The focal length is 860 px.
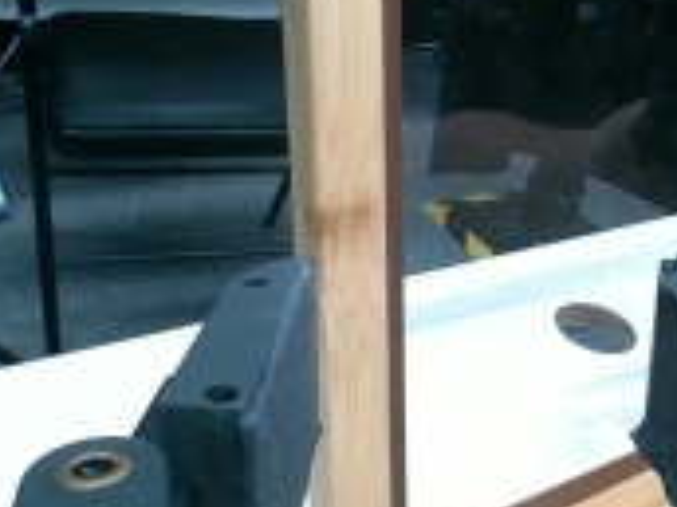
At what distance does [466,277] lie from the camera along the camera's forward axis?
0.221 m

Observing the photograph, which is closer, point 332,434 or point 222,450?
point 222,450

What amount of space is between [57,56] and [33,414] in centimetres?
98.2

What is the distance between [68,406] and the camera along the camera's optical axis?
0.393m

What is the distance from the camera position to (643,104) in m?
0.238

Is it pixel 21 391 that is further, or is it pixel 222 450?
pixel 21 391

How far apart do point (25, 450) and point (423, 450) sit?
0.687 feet

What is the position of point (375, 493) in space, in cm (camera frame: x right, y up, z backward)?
(1.0, -6.1, -21.5)

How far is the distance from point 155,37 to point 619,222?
1217 millimetres

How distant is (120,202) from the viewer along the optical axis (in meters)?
1.765

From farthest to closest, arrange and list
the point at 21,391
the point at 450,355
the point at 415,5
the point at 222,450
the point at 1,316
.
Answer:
1. the point at 1,316
2. the point at 21,391
3. the point at 450,355
4. the point at 415,5
5. the point at 222,450

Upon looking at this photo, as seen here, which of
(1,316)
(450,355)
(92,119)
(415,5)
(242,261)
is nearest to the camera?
(415,5)

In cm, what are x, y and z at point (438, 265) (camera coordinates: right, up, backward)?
(2.6, -0.3, -21.5)

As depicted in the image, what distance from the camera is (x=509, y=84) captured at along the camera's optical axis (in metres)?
0.210

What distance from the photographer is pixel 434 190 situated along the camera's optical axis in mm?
207

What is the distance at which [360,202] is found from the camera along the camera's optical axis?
0.192 meters

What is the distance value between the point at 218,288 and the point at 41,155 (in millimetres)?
471

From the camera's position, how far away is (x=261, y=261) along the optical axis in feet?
5.416

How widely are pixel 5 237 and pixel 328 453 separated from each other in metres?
1.521

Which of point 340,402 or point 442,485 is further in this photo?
point 442,485

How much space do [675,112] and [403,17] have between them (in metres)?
0.104

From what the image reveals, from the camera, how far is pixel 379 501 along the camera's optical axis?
0.216 meters

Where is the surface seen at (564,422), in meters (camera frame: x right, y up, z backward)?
(0.070, -0.052, -0.256)
